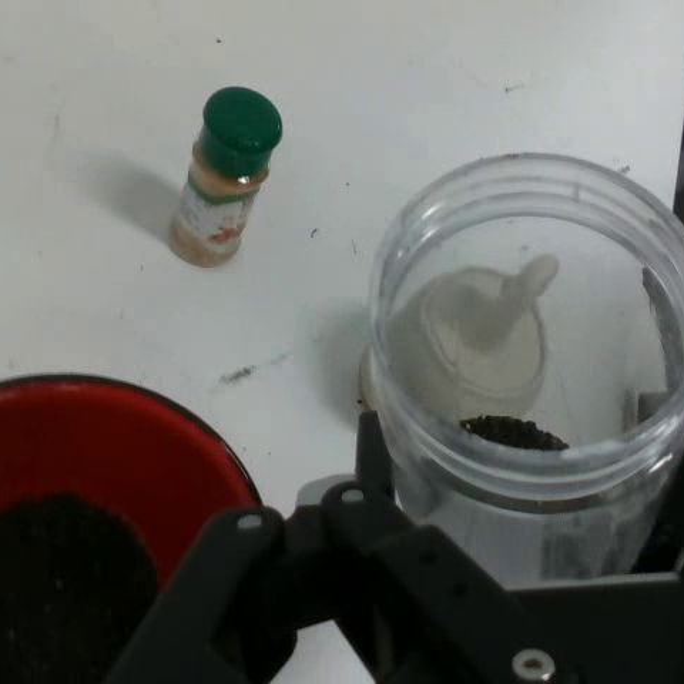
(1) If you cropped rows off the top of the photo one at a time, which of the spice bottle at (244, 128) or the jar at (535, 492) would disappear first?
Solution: the spice bottle
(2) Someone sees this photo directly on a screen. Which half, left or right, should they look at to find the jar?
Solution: right
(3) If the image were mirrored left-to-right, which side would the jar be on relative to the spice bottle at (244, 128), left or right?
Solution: left
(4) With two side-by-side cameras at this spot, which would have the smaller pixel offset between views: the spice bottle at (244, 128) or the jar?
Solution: the spice bottle
